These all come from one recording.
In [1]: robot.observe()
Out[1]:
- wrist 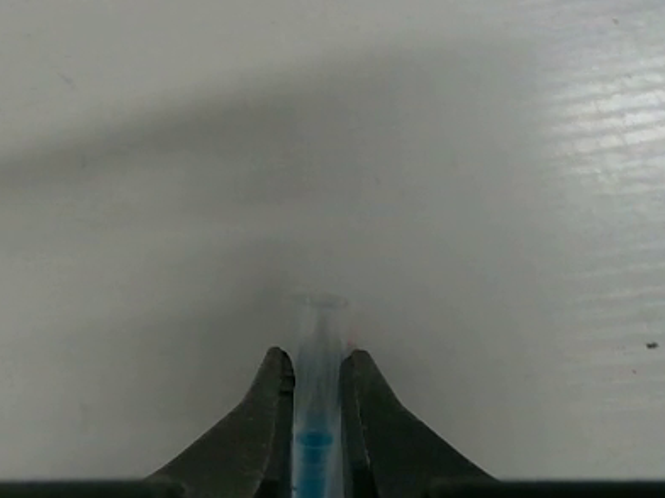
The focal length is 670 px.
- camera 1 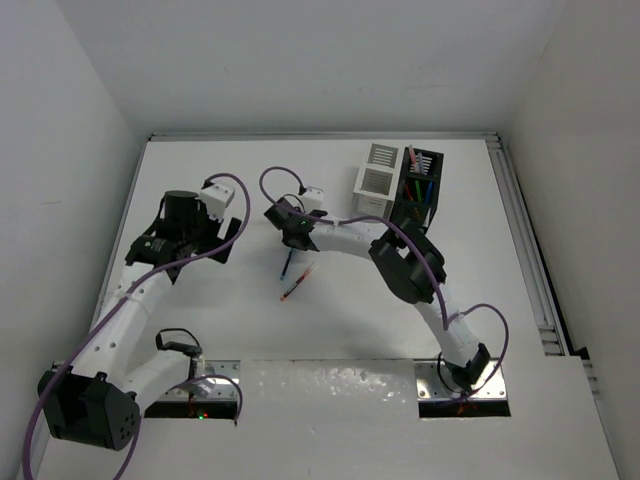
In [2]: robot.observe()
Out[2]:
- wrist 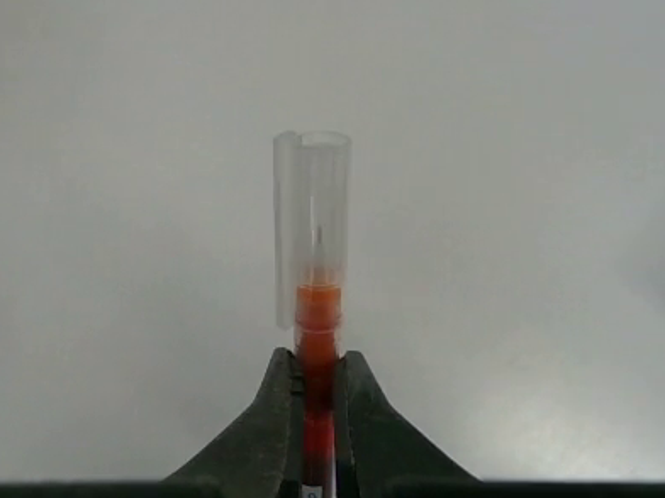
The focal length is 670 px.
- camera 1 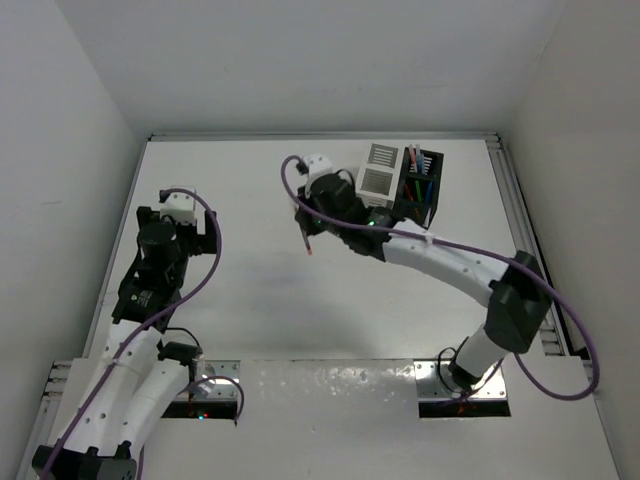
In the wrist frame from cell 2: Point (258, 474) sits 0.079 meters from the camera.
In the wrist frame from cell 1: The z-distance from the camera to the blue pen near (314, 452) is 0.151 meters.
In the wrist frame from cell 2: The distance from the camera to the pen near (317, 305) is 0.126 meters.
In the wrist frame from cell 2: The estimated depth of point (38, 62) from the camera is 0.436 meters.
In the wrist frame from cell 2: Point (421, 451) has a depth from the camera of 0.088 meters.
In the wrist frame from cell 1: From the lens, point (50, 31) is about 0.154 meters away.
